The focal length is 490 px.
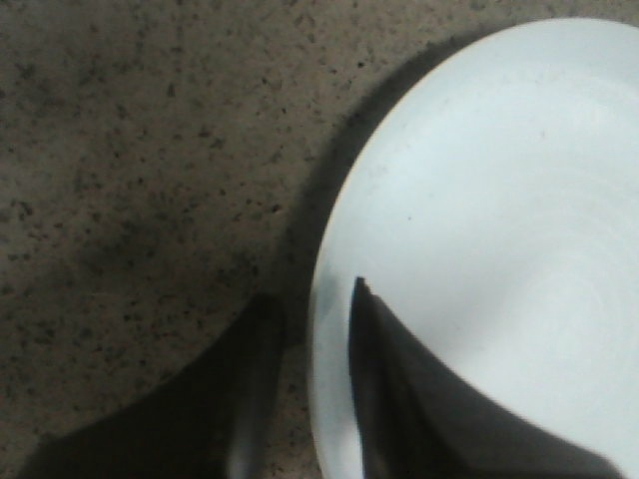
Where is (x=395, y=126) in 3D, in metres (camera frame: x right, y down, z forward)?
(0.021, -0.025, 0.134)

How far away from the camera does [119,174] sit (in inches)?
4.94

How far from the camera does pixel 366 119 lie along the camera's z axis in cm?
14.5

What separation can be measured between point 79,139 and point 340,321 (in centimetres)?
8.0

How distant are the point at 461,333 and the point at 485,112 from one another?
6.7 centimetres

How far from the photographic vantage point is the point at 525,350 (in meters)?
0.153

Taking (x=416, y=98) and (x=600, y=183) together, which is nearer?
(x=416, y=98)

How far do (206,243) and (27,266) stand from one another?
0.042 metres

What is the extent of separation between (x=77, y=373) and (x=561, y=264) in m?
0.145

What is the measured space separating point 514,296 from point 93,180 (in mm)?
126

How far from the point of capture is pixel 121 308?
12.4 cm

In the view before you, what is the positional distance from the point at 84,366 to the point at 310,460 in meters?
0.064

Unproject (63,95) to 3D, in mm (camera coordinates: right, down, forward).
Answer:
(-64, -30, 123)

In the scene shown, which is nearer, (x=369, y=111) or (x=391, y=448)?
(x=391, y=448)

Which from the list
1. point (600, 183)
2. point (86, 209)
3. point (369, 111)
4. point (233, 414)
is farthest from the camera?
point (600, 183)

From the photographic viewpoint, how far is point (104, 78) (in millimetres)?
126

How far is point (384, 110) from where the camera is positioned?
14.7cm

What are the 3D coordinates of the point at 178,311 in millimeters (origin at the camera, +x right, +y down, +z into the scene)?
(-37, 25, 127)

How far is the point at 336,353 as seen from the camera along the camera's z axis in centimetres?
12.5

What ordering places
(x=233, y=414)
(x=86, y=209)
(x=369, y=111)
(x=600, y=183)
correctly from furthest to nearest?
1. (x=600, y=183)
2. (x=369, y=111)
3. (x=86, y=209)
4. (x=233, y=414)

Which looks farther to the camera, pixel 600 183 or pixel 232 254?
pixel 600 183

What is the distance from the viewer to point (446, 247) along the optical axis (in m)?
0.147

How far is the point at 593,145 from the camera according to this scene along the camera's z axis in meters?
0.166
